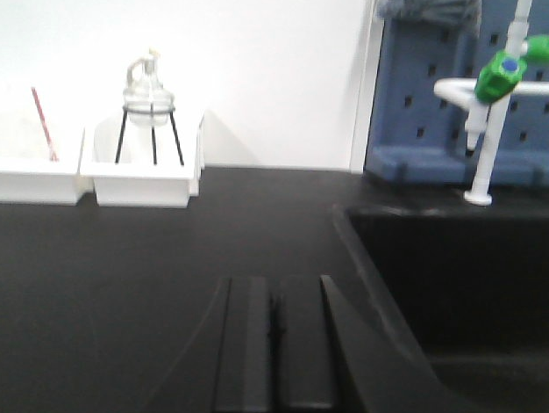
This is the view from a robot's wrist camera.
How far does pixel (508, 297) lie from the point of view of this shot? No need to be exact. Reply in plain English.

Approximately 29 inches.

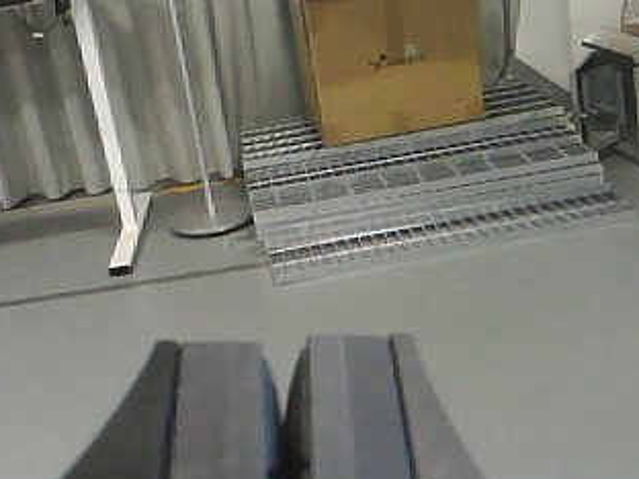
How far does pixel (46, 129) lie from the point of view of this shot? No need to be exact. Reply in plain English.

Approximately 135 inches.

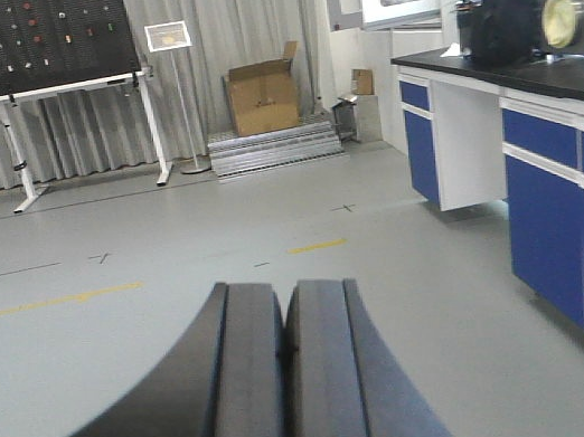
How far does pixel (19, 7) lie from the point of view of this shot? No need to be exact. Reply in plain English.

Approximately 142 inches.

